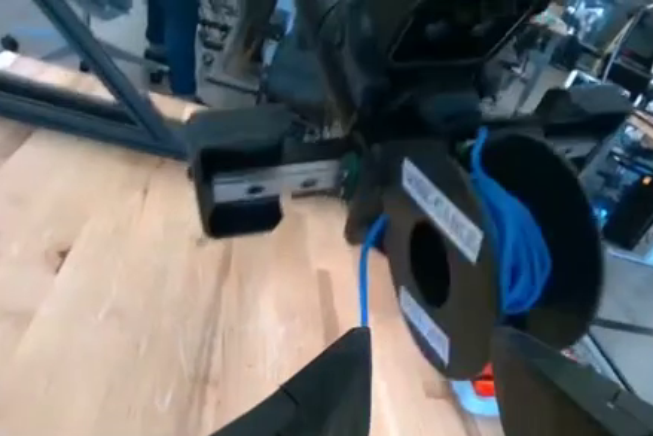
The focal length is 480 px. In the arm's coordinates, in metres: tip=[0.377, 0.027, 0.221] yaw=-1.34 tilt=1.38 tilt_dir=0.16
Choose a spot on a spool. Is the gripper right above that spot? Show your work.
Spool: at (448, 213)
Spot straight below the gripper: below the image
Error right in the image ≈ 0.003 m
Error up in the image ≈ 0.045 m
Image right, in the arm's axes = (cos(yaw), sin(yaw)) = (cos(-1.34), sin(-1.34)) = (0.229, -0.973)
Image up, in the arm's axes = (-sin(yaw), cos(yaw)) = (0.973, 0.229)
Move = error right * image right + error up * image up = 0.003 * (0.229, -0.973) + 0.045 * (0.973, 0.229) = (0.044, 0.007) m
Goal = tip + move = (0.377, 0.027) + (0.044, 0.007) = (0.421, 0.034) m
Distance to move = sqrt(0.044^2 + 0.007^2) = 0.045 m
Lined up (within 0.02 m)? 0.045 >= 0.02, so no
